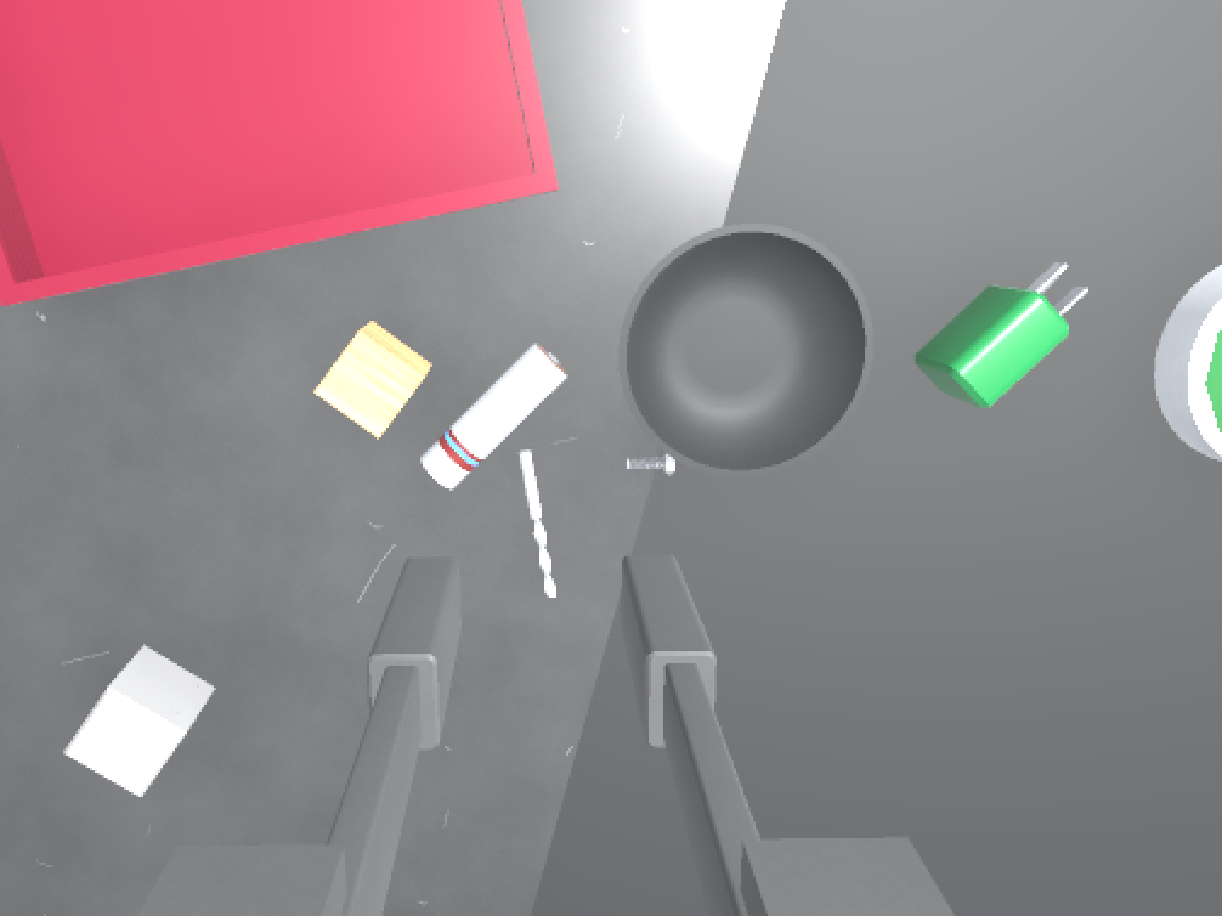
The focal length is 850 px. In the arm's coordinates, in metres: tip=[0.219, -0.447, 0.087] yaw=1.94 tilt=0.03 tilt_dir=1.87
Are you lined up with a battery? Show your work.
Battery: pixel (494, 416)
Where the gripper would land: (527, 389)
Error right in the image ~ -0.014 m
Error up in the image ~ -0.011 m
Image right, in the arm's axes = (cos(yaw), sin(yaw)) = (cos(1.94), sin(1.94)) = (-0.361, 0.933)
Image up, in the arm's axes = (-sin(yaw), cos(yaw)) = (-0.933, -0.361)
Move = error right * image right + error up * image up = -0.014 * (-0.361, 0.933) + (-0.011) * (-0.933, -0.361) = (0.015, -0.009) m
New position = tip + move = (0.219, -0.447) + (0.015, -0.009) = (0.234, -0.456) m
Length of the move = sqrt(0.015**2 + (-0.009)**2) = 0.017 m
Lined up (within 0.02 m)? 0.017 < 0.02, so yes
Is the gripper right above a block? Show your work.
Block: pixel (372, 377)
Where the gripper would land: (527, 389)
Error right in the image ~ -0.057 m
Error up in the image ~ 0.007 m
Image right, in the arm's axes = (cos(yaw), sin(yaw)) = (cos(1.94), sin(1.94)) = (-0.361, 0.933)
Image up, in the arm's axes = (-sin(yaw), cos(yaw)) = (-0.933, -0.361)
Move = error right * image right + error up * image up = -0.057 * (-0.361, 0.933) + 0.007 * (-0.933, -0.361) = (0.014, -0.056) m
New position = tip + move = (0.219, -0.447) + (0.014, -0.056) = (0.233, -0.503) m
Length of the move = sqrt(0.014**2 + (-0.056)**2) = 0.058 m
Lined up (within 0.02 m)? 0.058 >= 0.02, so no
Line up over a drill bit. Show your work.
Drill bit: pixel (535, 516)
Where the gripper would land: (527, 389)
Error right in the image ~ 0.002 m
Error up in the image ~ -0.056 m
Image right, in the arm's axes = (cos(yaw), sin(yaw)) = (cos(1.94), sin(1.94)) = (-0.361, 0.933)
Image up, in the arm's axes = (-sin(yaw), cos(yaw)) = (-0.933, -0.361)
Move = error right * image right + error up * image up = 0.002 * (-0.361, 0.933) + (-0.056) * (-0.933, -0.361) = (0.052, 0.022) m
New position = tip + move = (0.219, -0.447) + (0.052, 0.022) = (0.271, -0.425) m
Length of the move = sqrt(0.052**2 + 0.022**2) = 0.056 m
Lined up to begin with (within 0.02 m)? 0.056 >= 0.02, so no
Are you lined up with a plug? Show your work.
Plug: pixel (997, 341)
Where the gripper would land: (527, 389)
Error right in the image ~ 0.171 m
Error up in the image ~ 0.018 m
Image right, in the arm's axes = (cos(yaw), sin(yaw)) = (cos(1.94), sin(1.94)) = (-0.361, 0.933)
Image up, in the arm's axes = (-sin(yaw), cos(yaw)) = (-0.933, -0.361)
Move = error right * image right + error up * image up = 0.171 * (-0.361, 0.933) + 0.018 * (-0.933, -0.361) = (-0.079, 0.153) m
New position = tip + move = (0.219, -0.447) + (-0.079, 0.153) = (0.140, -0.294) m
Length of the move = sqrt((-0.079)**2 + 0.153**2) = 0.172 m
Lined up (within 0.02 m)? 0.172 >= 0.02, so no
